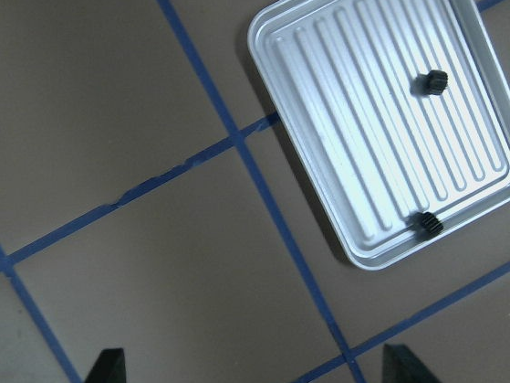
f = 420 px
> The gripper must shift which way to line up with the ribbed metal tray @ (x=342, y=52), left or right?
Right.
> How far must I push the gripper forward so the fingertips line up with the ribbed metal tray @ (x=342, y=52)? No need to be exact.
25 centimetres.
